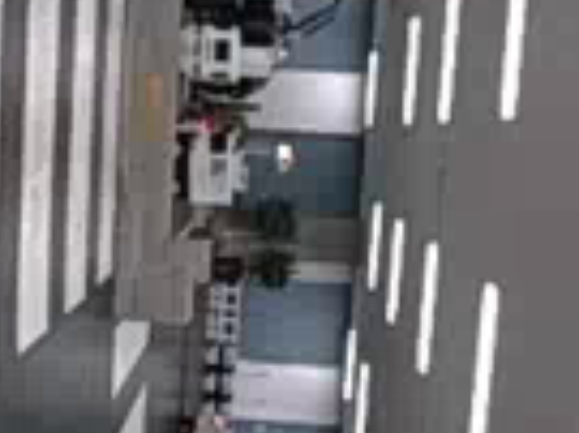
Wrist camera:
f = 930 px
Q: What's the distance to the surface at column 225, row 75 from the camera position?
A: 925.6 centimetres
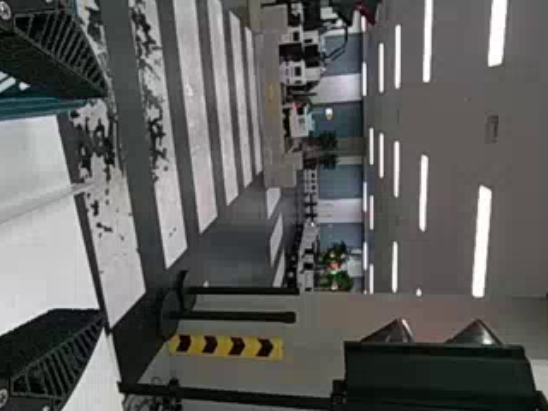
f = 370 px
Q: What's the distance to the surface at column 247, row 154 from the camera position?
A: 525.5 centimetres
